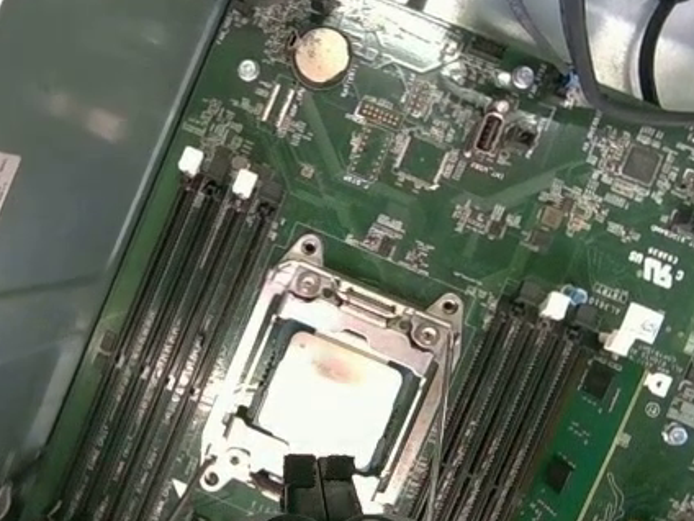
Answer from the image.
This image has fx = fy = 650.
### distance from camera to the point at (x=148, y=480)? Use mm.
approx. 238 mm

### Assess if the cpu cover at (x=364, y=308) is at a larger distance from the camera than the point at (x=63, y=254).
yes

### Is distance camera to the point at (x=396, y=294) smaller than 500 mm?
yes

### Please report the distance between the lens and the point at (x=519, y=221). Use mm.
approx. 244 mm

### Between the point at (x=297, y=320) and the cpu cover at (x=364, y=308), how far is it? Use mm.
approx. 24 mm

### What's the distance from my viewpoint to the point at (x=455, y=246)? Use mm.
approx. 243 mm

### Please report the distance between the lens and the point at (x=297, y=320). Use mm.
approx. 236 mm

